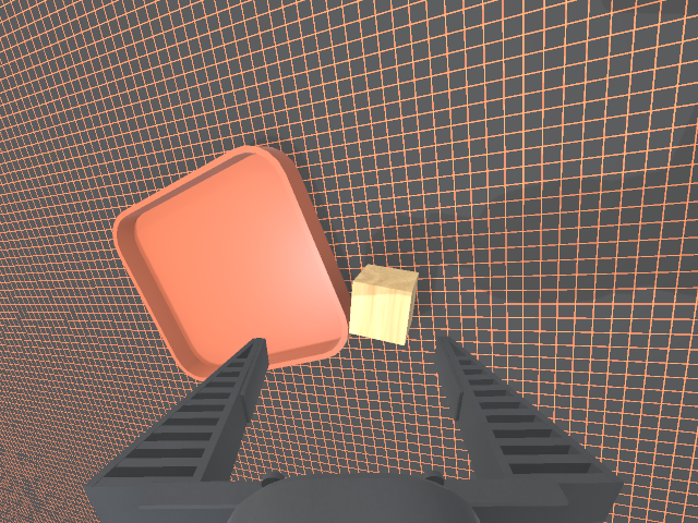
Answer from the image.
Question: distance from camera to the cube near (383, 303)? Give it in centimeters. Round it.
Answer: 17 cm.

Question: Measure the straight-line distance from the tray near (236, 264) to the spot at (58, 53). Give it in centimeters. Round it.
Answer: 19 cm.

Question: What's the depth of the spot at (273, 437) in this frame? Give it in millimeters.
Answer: 270 mm.

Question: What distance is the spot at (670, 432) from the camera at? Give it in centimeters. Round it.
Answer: 17 cm.

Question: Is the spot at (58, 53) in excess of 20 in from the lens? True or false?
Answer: False.

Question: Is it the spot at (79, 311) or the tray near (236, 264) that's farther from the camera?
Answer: The spot at (79, 311).

